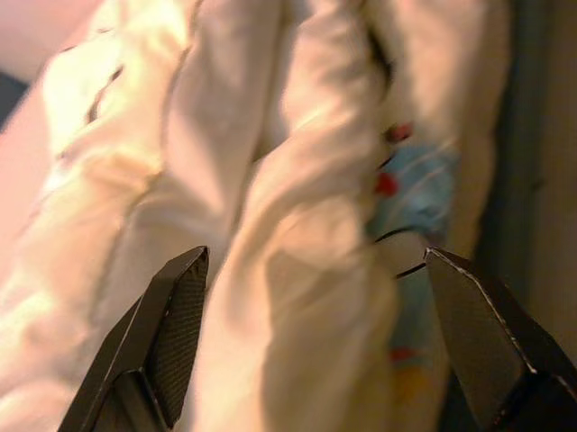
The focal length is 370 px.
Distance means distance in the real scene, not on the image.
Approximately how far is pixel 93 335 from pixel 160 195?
2.14 inches

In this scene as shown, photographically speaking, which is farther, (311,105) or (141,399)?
(311,105)

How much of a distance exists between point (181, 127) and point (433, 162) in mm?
120

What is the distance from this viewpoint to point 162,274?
3.49 inches

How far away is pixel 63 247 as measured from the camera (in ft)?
0.413

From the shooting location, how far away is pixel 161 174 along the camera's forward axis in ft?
0.488

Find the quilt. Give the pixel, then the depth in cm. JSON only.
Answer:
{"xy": [297, 226], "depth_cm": 14.5}

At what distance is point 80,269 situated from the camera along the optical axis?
12.0 cm

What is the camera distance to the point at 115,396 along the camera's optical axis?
64mm

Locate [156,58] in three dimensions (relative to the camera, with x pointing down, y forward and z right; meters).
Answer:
(-0.070, 0.167, -0.061)

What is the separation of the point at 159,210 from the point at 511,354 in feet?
0.390

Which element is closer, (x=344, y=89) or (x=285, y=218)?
(x=285, y=218)

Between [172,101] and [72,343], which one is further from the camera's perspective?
[172,101]

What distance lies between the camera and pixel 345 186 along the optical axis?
15.9cm

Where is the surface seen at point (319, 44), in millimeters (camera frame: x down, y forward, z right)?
(-90, 196, 16)

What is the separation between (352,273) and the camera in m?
0.132

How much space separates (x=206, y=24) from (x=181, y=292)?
134mm

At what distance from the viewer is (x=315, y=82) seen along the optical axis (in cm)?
18.5
